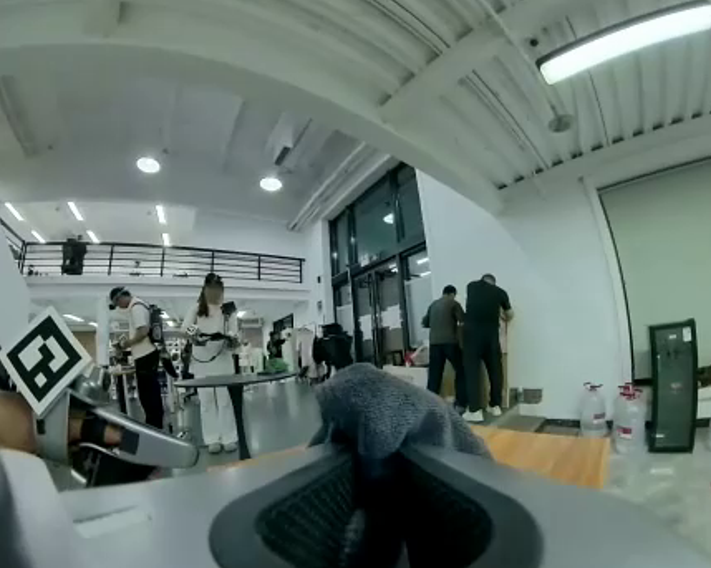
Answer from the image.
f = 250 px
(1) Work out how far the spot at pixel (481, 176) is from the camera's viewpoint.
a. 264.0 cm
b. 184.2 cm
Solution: a
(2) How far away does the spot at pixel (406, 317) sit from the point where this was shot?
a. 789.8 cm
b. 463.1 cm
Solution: b
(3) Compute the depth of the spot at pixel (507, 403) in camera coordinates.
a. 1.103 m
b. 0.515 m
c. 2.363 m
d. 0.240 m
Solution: c
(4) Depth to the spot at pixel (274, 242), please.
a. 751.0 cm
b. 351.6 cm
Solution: a
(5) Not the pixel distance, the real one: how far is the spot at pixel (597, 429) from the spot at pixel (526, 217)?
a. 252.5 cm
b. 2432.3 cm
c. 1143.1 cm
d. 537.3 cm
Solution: a
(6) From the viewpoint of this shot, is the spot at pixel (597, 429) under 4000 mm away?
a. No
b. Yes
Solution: b
